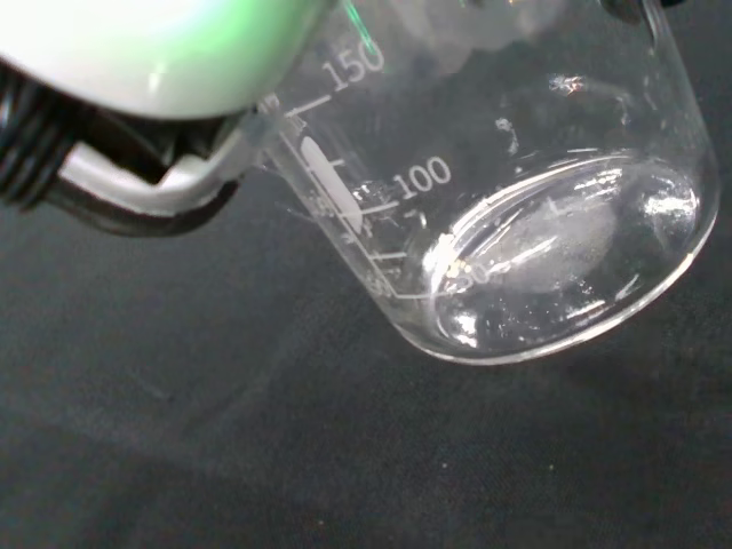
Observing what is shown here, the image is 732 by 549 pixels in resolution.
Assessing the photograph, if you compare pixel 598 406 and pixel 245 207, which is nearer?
pixel 598 406

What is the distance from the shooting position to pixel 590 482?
137 millimetres

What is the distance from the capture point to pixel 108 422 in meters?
0.22

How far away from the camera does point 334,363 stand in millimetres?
196

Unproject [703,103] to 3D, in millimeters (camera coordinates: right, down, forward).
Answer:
(98, -50, 206)

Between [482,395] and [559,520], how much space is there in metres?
0.04

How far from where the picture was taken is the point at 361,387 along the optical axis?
0.606 ft

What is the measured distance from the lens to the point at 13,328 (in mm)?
306

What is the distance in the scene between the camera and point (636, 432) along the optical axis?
0.462 feet

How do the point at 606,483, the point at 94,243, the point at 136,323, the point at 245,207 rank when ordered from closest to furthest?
1. the point at 606,483
2. the point at 136,323
3. the point at 245,207
4. the point at 94,243

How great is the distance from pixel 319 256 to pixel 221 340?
0.142 feet

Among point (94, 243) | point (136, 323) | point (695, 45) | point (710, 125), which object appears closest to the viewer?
point (710, 125)

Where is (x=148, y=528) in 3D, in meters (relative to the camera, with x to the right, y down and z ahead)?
(-0.057, 0.065, 0.182)

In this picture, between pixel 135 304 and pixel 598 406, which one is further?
pixel 135 304

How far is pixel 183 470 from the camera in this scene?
0.19 m

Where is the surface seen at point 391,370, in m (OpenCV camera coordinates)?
(0.006, 0.025, 0.184)

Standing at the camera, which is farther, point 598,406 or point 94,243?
point 94,243

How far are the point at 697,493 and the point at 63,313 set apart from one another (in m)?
0.25

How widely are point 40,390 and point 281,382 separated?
11.1 cm

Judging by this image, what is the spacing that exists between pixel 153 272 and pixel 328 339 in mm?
113

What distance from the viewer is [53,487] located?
21.2 centimetres

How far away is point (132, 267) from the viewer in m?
0.30

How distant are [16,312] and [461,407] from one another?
0.24 meters
